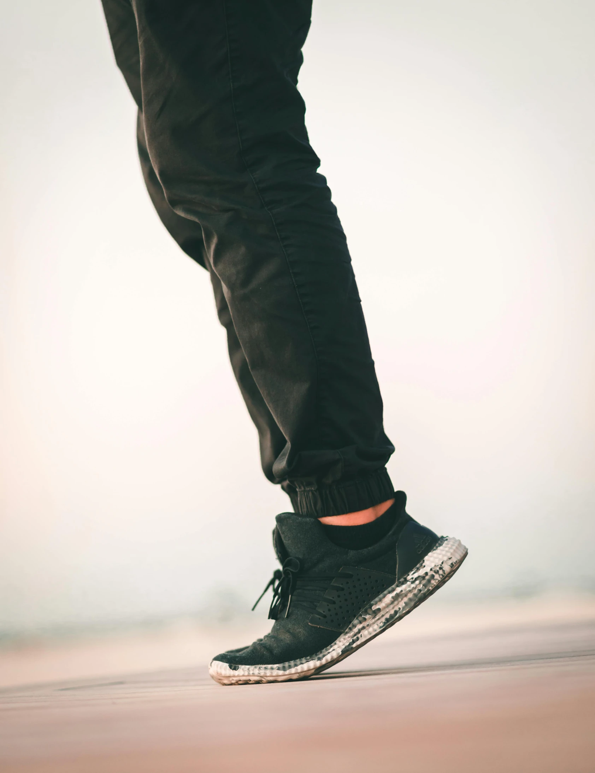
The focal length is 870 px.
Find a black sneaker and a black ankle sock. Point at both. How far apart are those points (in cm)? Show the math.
Black sneaker: pixel (339, 596), depth ~ 85.2 cm
Black ankle sock: pixel (361, 532), depth ~ 87.4 cm
Difference in the image plane ~ 6.4 cm
Depth difference = 87.4 - 85.2 = 2.2 cm
Straight-line distance = sqrt(difference in the image plane**2 + depth difference**2) = sqrt(6.4**2 + 2.2**2) = 6.8 cm
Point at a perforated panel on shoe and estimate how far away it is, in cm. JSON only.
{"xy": [349, 597], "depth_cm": 85.2}
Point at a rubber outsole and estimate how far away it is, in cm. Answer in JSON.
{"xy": [361, 625], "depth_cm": 83.9}
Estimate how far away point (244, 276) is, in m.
0.852
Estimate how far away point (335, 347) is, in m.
0.845
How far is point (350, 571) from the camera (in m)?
0.859
